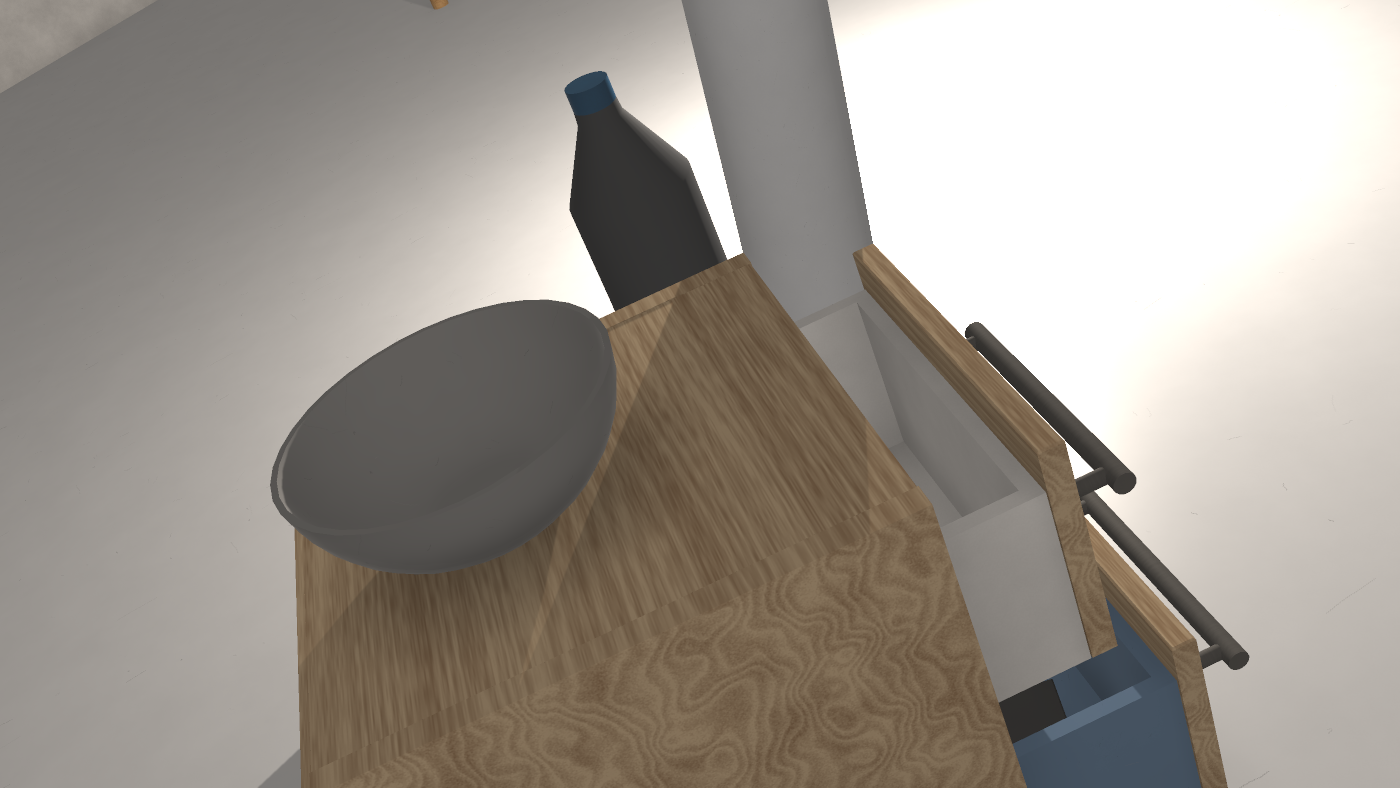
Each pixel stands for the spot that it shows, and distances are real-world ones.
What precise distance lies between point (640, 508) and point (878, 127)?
0.94 m

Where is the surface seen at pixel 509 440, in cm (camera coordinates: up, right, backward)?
(-2.1, -8.7, -63.9)

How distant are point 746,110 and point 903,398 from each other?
0.569 feet

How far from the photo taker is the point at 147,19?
319.5 centimetres

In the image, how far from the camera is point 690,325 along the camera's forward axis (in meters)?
0.68

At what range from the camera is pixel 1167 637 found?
61.8 cm

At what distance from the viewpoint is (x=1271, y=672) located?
0.74 meters

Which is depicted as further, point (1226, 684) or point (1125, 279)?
point (1125, 279)

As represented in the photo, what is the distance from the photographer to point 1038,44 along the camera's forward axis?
1.47 metres

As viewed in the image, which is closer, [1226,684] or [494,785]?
[494,785]

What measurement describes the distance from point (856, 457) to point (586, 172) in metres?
0.43

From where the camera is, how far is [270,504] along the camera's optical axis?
1.25 m

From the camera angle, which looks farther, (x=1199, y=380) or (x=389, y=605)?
(x=1199, y=380)

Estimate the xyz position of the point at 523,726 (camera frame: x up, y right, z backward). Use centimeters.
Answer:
(-12.1, -6.4, -51.1)

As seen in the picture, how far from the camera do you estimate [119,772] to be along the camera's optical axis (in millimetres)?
1016

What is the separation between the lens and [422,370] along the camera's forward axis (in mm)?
646

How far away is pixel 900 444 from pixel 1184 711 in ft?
0.67
